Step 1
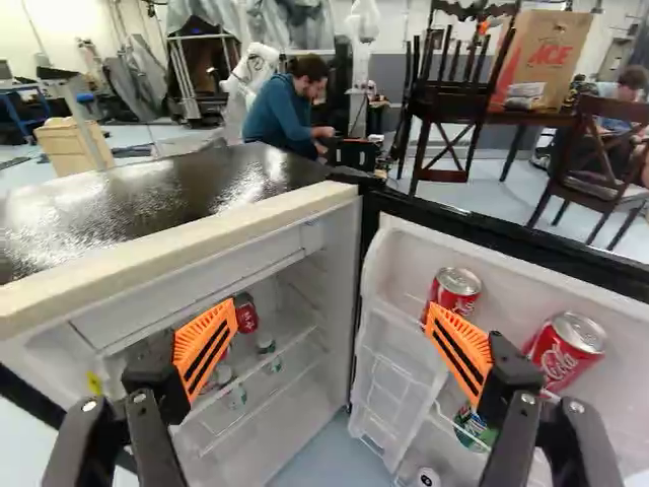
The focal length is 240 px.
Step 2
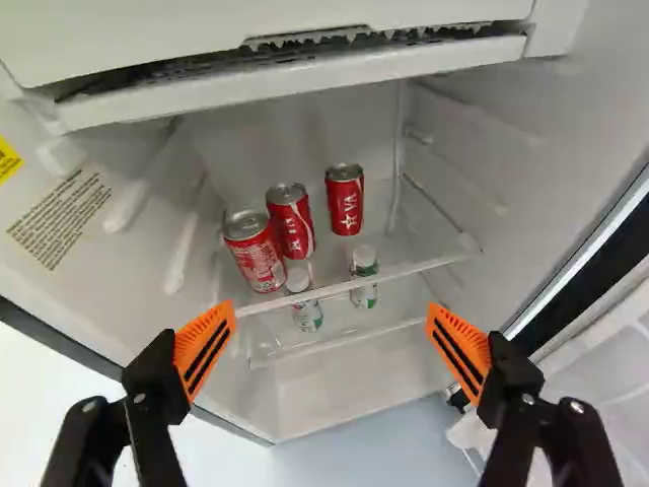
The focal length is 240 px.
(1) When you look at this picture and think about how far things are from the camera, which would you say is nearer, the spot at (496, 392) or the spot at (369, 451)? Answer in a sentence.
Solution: It looks like the spot at (496, 392) is nearer.
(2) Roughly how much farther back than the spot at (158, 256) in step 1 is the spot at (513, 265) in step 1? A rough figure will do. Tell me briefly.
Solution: Roughly 43 mm farther from the camera.
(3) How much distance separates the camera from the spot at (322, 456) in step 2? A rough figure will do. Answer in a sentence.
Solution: It's 490 mm away.
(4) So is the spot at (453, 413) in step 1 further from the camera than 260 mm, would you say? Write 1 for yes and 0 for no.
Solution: 1
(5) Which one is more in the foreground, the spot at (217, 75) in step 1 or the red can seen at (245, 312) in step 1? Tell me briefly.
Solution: The red can seen at (245, 312) in step 1, I think.
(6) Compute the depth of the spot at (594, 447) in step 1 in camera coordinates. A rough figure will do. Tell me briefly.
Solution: Roughly 82 mm from the viewpoint.
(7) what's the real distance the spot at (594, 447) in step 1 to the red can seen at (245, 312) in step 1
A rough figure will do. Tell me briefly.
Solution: 595 mm
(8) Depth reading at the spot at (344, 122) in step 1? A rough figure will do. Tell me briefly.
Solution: 1825 mm or so.
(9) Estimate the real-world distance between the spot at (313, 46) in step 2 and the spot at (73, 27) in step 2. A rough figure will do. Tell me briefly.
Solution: About 138 mm.
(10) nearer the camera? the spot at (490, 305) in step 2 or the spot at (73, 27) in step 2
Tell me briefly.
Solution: Closer: the spot at (73, 27) in step 2
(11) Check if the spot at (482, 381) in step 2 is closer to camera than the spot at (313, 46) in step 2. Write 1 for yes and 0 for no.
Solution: 1
